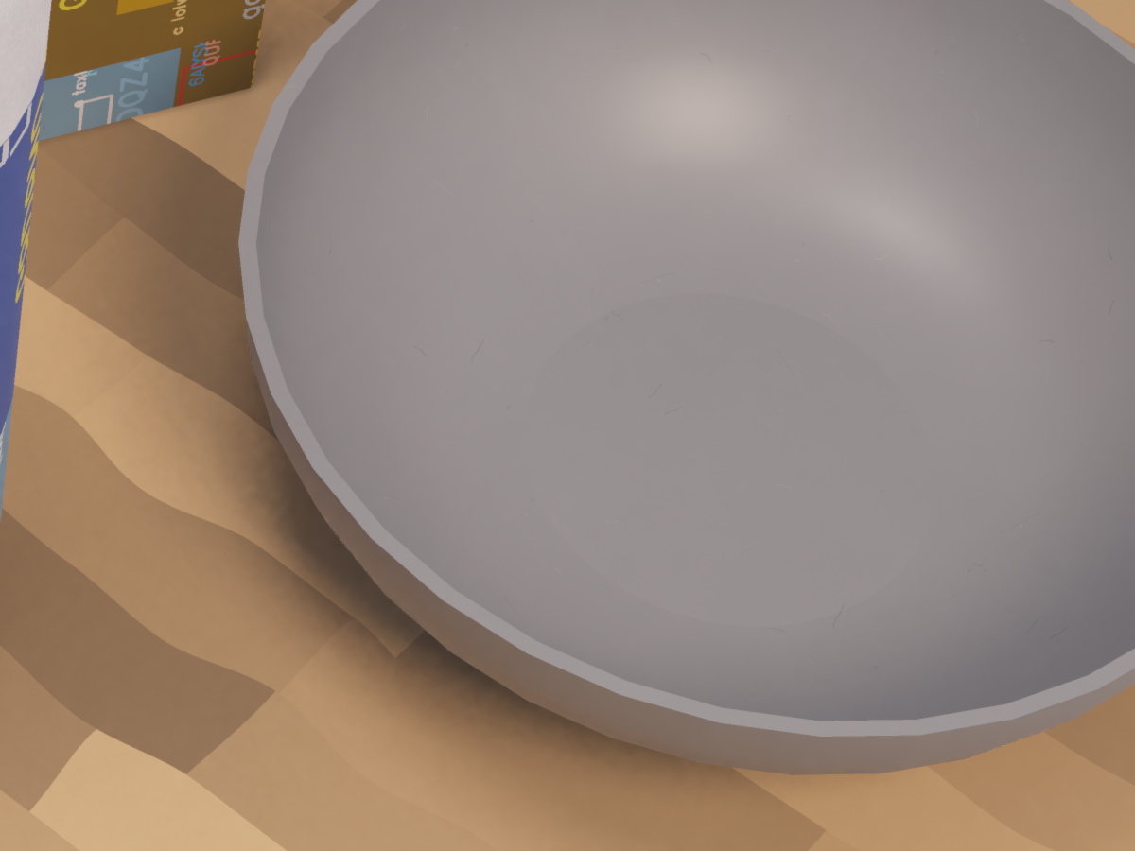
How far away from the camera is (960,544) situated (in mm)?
803

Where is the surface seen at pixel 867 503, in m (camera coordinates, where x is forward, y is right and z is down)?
(0.807, 0.054, 0.014)

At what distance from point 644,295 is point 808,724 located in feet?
0.452

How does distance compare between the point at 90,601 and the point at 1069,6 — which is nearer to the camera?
the point at 90,601

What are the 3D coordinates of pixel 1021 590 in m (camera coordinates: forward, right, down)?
(0.794, 0.081, 0.029)

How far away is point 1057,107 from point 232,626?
0.186 m

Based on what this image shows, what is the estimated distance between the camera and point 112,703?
75.9cm

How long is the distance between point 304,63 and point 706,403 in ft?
0.322

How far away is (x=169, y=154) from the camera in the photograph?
2.746ft

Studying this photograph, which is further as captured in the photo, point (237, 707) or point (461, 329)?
point (461, 329)

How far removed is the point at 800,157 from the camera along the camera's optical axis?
2.765ft

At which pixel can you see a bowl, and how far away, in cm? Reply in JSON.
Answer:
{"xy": [721, 357], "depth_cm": 82.2}

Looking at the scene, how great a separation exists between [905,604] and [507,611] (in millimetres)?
74

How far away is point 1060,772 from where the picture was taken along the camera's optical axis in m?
0.781

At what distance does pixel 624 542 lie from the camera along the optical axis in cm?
79.2

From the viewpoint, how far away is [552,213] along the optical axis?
830mm

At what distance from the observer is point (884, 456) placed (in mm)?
814
